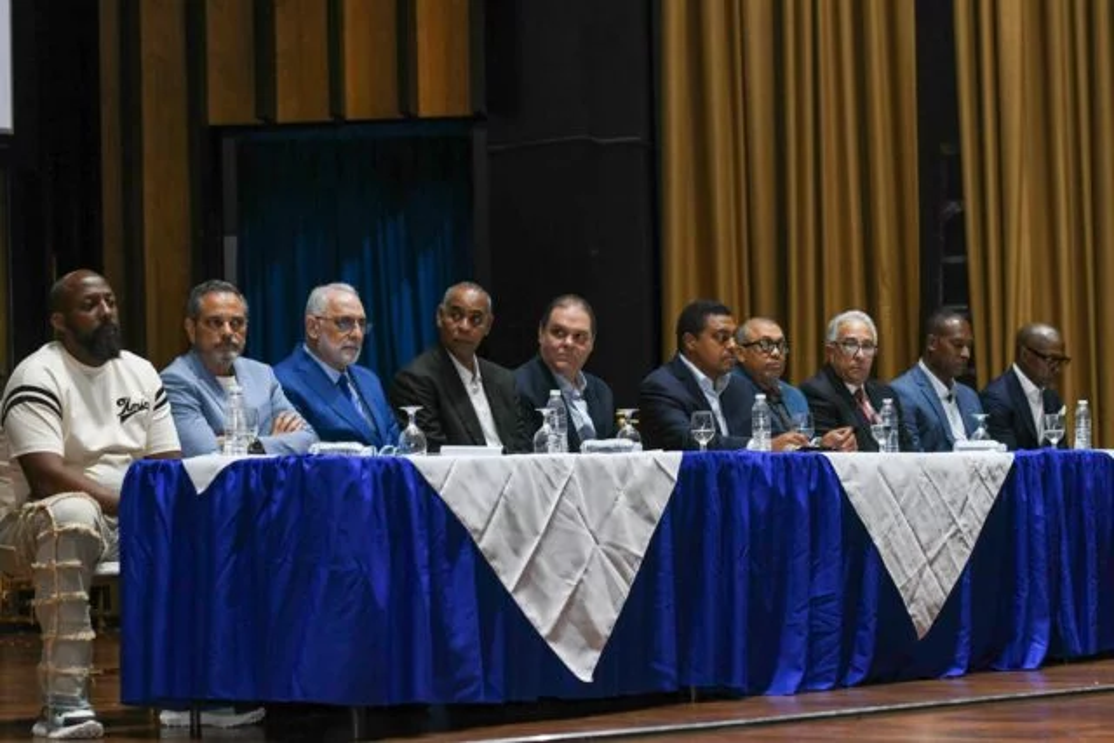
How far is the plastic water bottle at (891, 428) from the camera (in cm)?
823.3
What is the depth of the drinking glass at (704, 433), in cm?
757.3
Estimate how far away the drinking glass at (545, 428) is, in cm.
728.7
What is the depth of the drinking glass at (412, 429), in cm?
684.1
